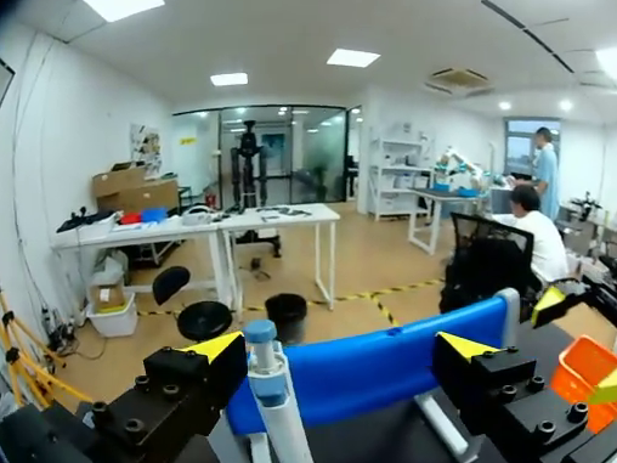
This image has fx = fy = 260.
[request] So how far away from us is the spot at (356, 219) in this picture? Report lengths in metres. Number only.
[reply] 4.553
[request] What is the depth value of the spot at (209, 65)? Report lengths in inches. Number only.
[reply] 121.9
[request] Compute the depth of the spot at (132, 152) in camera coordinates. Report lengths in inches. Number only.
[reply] 125.9
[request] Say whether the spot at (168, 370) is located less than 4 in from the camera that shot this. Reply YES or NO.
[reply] YES.
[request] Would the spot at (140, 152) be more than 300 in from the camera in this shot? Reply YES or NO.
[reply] NO.
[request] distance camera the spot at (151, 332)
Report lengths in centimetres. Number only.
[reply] 159.6
